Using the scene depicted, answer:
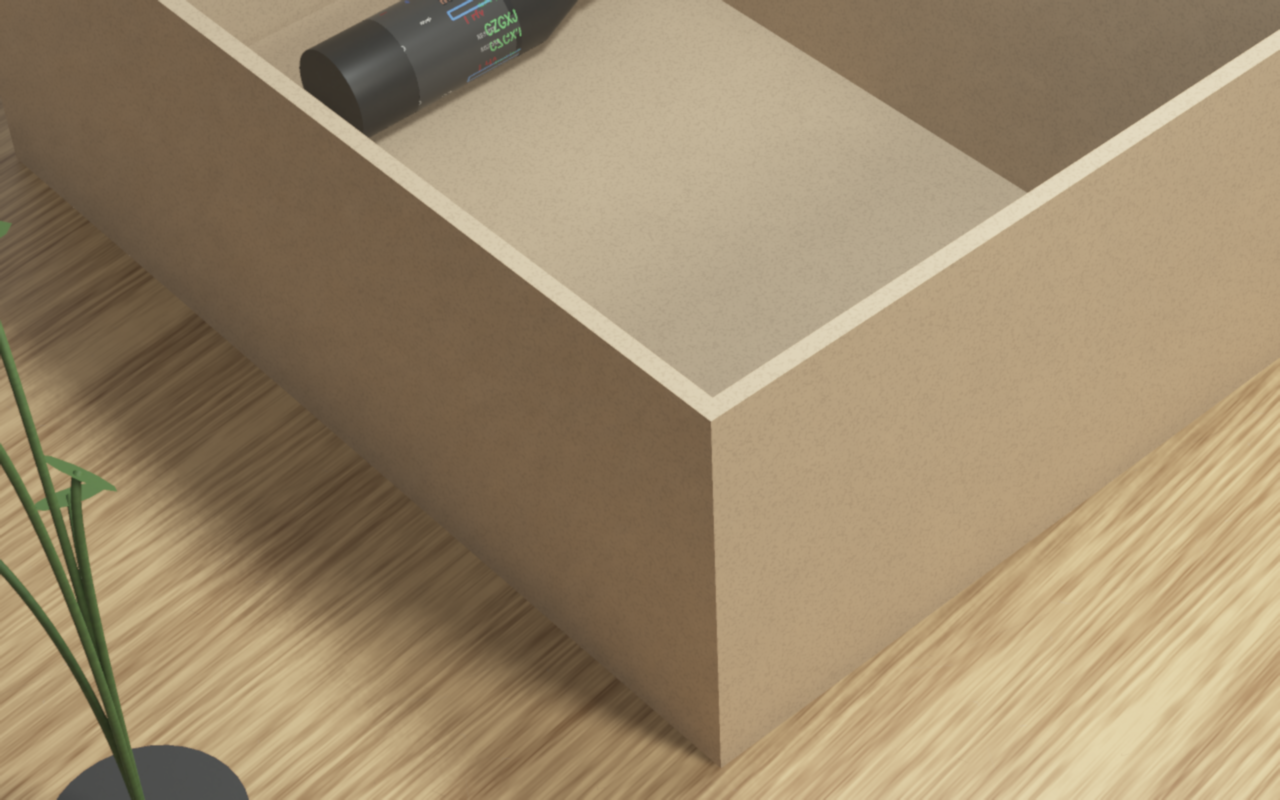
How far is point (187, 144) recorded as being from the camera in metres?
1.33

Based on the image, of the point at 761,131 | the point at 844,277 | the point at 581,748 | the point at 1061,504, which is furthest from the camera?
the point at 761,131

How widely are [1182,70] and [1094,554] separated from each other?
0.811 ft

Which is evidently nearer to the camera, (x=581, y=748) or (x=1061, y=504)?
(x=581, y=748)

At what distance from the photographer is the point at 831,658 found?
122.0cm

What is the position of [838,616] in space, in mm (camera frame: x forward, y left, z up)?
(1204, -89, -97)

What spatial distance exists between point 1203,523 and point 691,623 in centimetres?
29.3

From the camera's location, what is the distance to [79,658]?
49.81 inches

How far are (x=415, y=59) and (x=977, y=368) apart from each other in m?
0.47

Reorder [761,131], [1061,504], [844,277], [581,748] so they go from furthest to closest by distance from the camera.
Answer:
[761,131] > [844,277] > [1061,504] > [581,748]

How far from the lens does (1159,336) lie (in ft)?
4.18

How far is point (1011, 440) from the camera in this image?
48.35 inches

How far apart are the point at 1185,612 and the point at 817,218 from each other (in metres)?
0.33

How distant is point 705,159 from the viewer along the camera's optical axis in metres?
1.51

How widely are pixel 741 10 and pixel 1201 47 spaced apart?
1.207 ft

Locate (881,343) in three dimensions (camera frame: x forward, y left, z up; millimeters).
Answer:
(1106, -100, 23)

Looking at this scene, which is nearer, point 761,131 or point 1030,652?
point 1030,652

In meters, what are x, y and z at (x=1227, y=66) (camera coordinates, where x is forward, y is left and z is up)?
(1.199, -0.263, 0.149)

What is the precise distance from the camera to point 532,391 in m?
1.16

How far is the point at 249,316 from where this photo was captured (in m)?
1.38

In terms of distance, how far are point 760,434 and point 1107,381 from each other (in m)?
0.25

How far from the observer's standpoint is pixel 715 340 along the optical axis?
140.1cm
